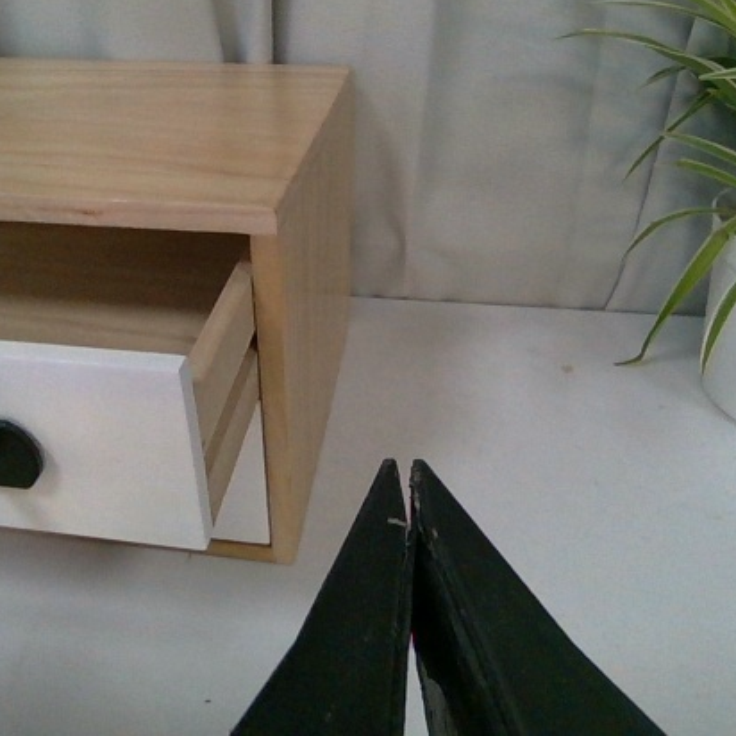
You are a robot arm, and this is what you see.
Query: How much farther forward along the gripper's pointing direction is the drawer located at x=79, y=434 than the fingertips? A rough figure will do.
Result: The drawer located at x=79, y=434: 10 cm.
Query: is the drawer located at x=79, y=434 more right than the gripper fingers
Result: No.
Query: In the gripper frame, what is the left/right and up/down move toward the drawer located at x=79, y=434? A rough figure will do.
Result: It's 9 cm to the left and 8 cm down.
